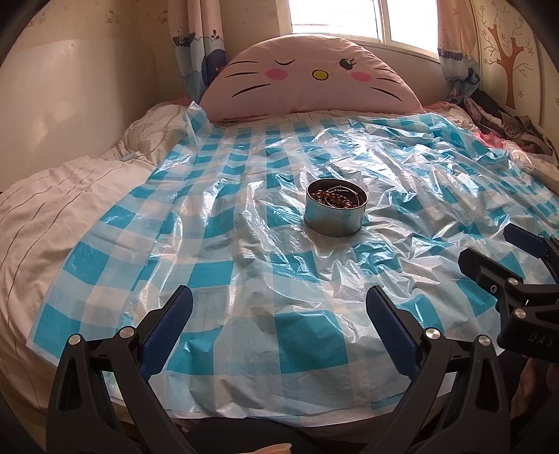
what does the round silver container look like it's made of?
Shiny metal
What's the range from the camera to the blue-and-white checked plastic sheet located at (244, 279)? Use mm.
241 millimeters
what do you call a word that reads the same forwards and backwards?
It's called a palindrome.
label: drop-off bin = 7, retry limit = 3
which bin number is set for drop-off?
The drop-off bin is number 7.
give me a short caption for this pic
Robot gripper view of a covered bed
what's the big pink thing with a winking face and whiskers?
It looks like a large cushion or padded headboard with a cartoon cat face.
